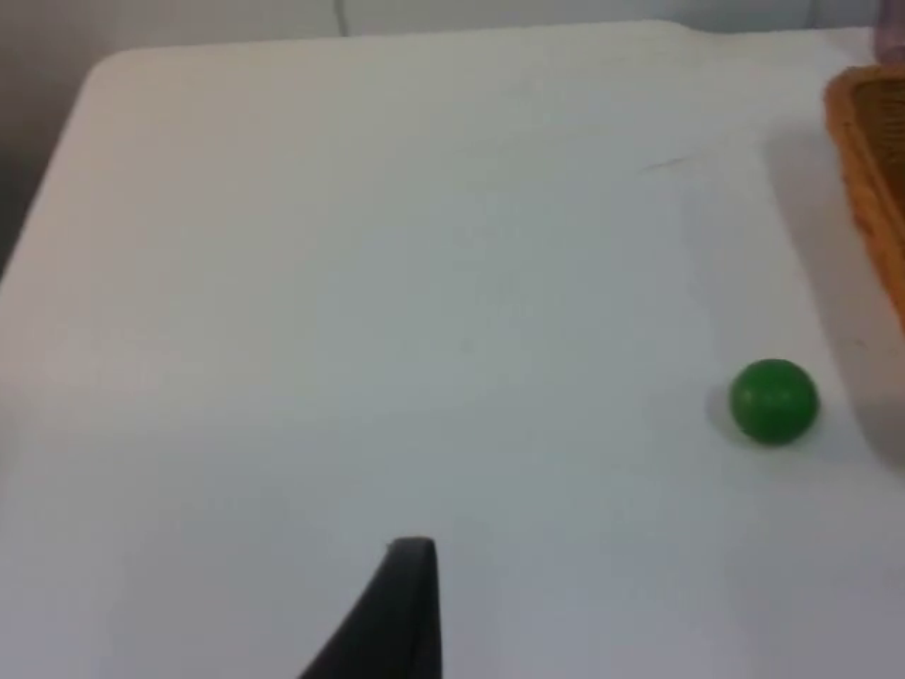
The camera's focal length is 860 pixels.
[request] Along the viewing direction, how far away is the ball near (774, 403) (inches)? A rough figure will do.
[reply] The camera is 17 in from the ball near (774, 403).
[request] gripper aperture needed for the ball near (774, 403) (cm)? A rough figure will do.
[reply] 5 cm
